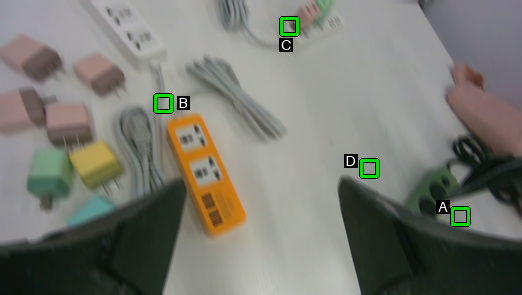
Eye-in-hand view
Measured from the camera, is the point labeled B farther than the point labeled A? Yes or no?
no

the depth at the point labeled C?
approx. 49.9 cm

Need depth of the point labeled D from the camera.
approx. 46.9 cm

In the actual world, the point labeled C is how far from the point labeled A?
approx. 48.7 cm

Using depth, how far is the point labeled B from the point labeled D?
approx. 35.7 cm

